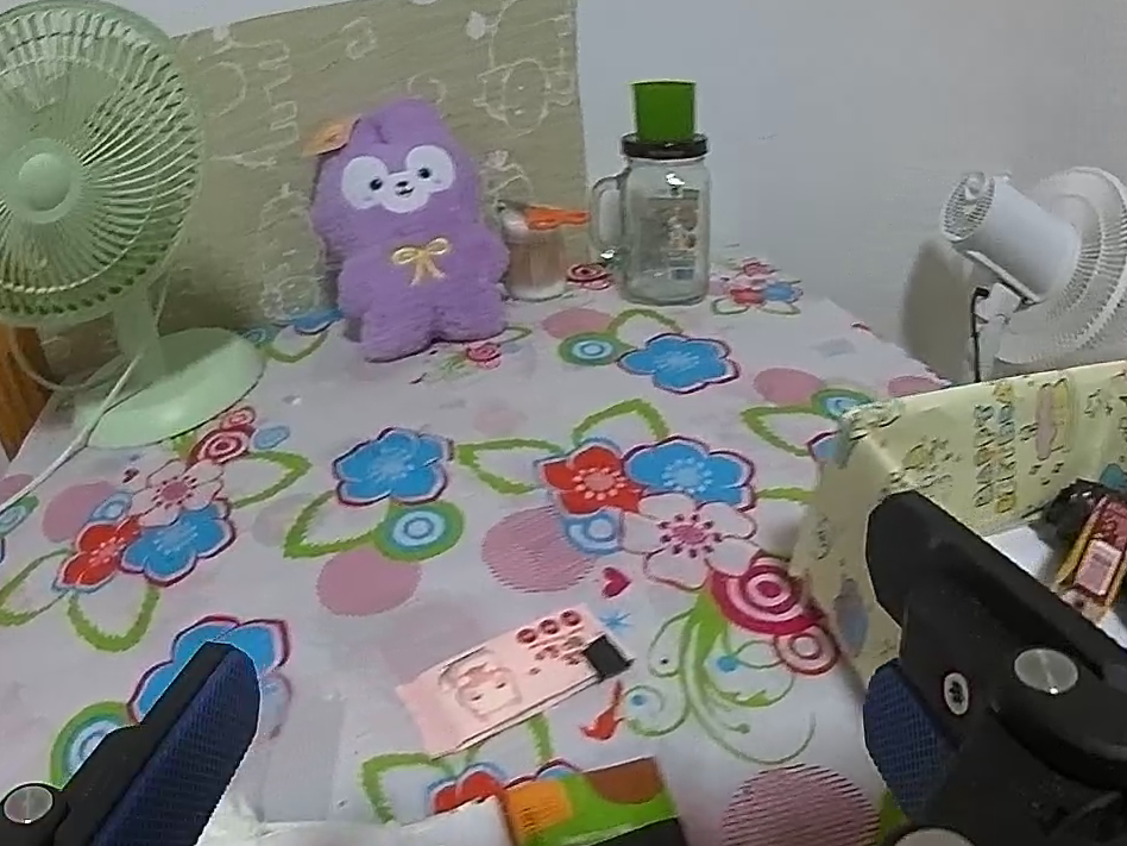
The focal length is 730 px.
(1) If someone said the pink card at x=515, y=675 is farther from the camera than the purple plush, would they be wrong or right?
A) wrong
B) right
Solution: A) wrong
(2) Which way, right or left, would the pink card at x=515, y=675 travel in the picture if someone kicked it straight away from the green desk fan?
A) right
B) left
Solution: A) right
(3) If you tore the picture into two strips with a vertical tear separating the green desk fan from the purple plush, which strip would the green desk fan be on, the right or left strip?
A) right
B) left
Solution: B) left
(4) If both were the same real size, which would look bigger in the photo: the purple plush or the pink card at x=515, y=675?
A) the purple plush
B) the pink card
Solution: B) the pink card
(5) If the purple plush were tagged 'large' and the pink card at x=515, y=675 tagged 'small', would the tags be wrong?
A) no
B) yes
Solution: A) no
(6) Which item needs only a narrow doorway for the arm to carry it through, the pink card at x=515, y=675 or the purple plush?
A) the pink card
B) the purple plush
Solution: A) the pink card
